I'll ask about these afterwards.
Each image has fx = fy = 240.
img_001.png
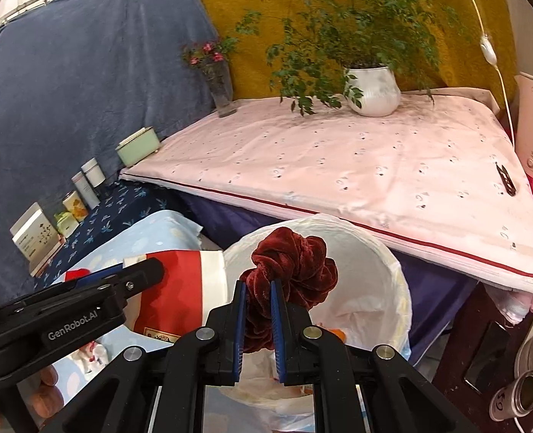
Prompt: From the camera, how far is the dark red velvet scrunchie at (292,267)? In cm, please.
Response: About 12.2 cm.

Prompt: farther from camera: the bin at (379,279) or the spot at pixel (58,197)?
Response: The spot at pixel (58,197).

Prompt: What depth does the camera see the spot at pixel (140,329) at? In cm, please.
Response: About 13.5 cm.

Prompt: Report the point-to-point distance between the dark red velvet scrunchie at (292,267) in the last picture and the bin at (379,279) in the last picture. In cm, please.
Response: About 20.0 cm.

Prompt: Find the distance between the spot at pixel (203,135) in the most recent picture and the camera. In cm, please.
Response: About 87.4 cm.

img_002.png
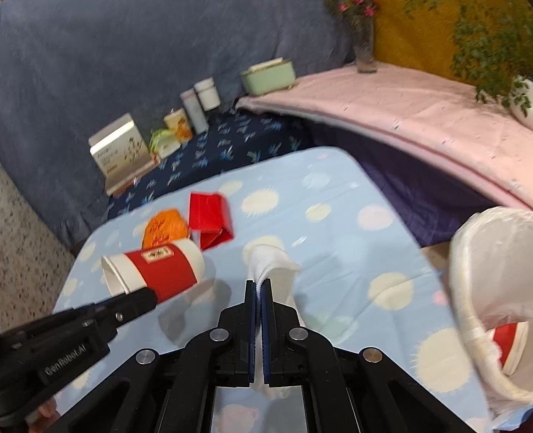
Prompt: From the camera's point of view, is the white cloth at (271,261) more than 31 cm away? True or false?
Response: False.

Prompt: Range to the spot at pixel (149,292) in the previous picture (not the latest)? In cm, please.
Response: About 14.9 cm.

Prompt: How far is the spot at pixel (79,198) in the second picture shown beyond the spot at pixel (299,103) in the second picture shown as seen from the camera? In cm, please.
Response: About 13.0 cm.

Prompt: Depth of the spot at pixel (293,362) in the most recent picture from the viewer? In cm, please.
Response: About 6.8 cm.

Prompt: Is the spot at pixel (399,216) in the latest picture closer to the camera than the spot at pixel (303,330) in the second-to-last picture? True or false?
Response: False.

